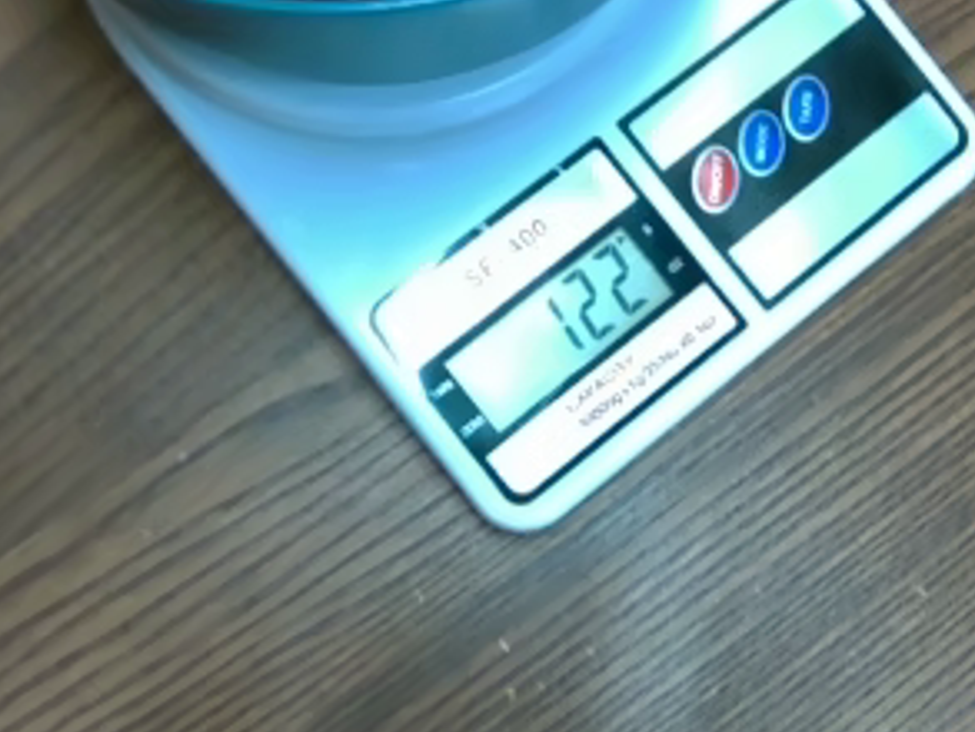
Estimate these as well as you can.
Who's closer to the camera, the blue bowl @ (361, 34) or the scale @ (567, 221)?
the blue bowl

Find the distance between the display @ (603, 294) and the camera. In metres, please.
~0.247 m

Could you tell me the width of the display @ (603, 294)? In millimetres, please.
~20 mm

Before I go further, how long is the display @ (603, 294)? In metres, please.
~0.052 m

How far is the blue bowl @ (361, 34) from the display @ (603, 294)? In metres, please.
~0.089 m

